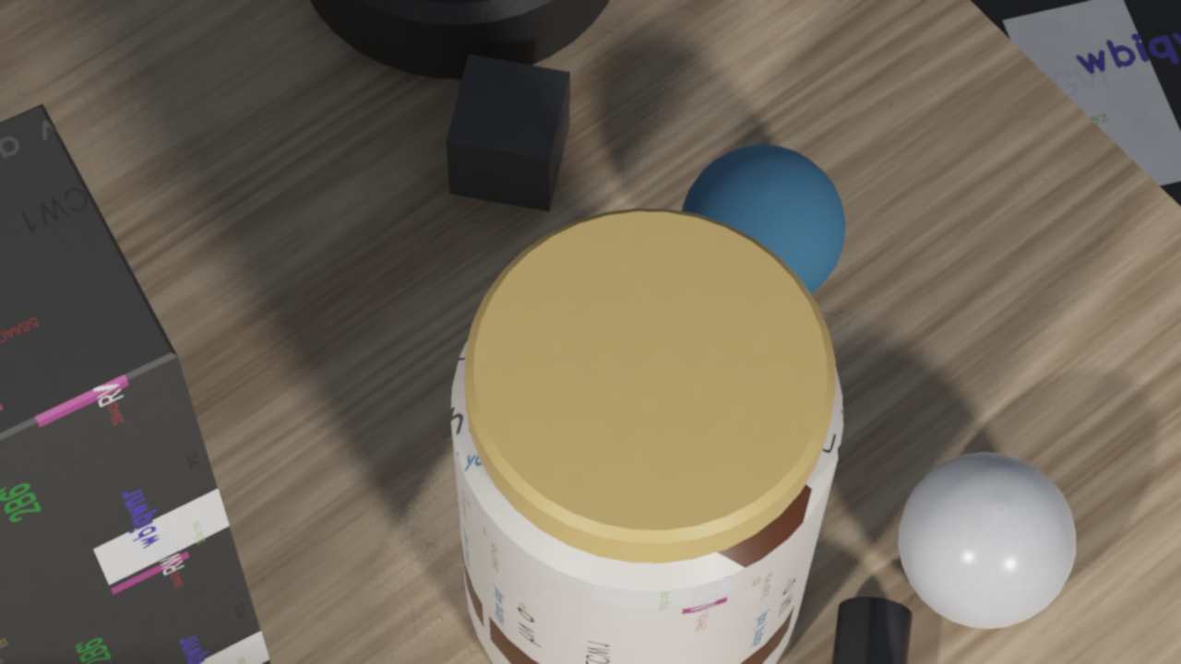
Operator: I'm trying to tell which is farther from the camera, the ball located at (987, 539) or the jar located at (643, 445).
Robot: The ball.
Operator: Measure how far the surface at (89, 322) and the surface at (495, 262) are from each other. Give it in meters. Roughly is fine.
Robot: 0.24 metres.
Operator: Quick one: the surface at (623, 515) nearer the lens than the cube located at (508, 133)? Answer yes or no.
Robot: Yes.
